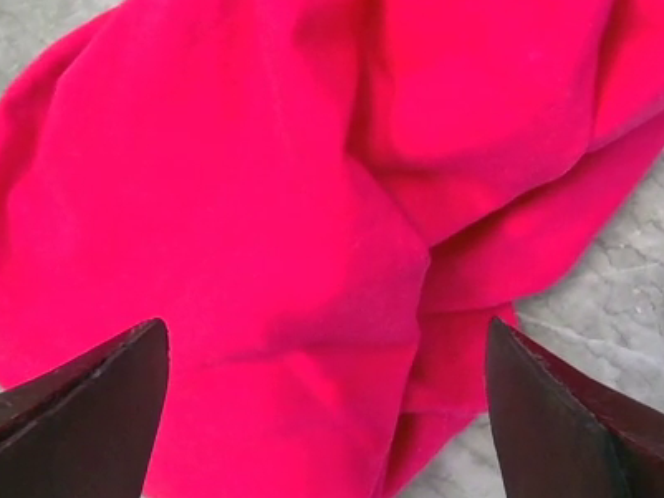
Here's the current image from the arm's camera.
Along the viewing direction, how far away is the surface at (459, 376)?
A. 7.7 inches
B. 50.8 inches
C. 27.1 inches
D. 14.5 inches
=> A
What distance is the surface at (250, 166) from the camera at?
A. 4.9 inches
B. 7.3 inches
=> B
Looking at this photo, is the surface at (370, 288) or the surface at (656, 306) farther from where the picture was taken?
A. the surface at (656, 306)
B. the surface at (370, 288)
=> A
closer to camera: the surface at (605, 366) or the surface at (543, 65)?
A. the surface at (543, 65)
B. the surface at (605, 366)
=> A
